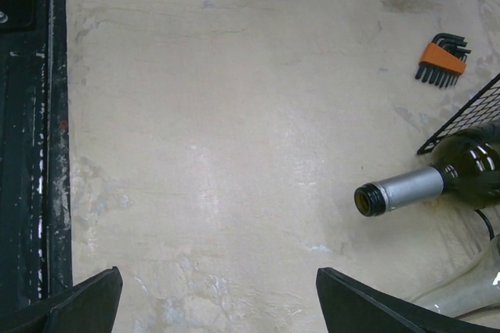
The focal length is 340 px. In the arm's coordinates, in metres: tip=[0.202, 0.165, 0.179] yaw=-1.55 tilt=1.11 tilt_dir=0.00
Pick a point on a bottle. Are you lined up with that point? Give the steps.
Bottle: pixel (488, 168)
Where the gripper would land if lowered straight down: (214, 303)
Offset right in the picture ~ 0.229 m
Offset up in the picture ~ 0.099 m
Picture right, in the arm's axes = (cos(yaw), sin(yaw)) = (cos(-1.55), sin(-1.55)) = (0.021, -1.000)
Picture up, in the arm's axes = (-sin(yaw), cos(yaw)) = (1.000, 0.021)
Move = offset right * picture right + offset up * picture up = 0.229 * (0.021, -1.000) + 0.099 * (1.000, 0.021) = (0.104, -0.227) m
Target = tip + move = (0.202, 0.165) + (0.104, -0.227) = (0.306, -0.062) m
Length of the move = sqrt(0.104**2 + (-0.227)**2) = 0.250 m
Lined up (within 0.02 m)? 0.250 >= 0.02, so no
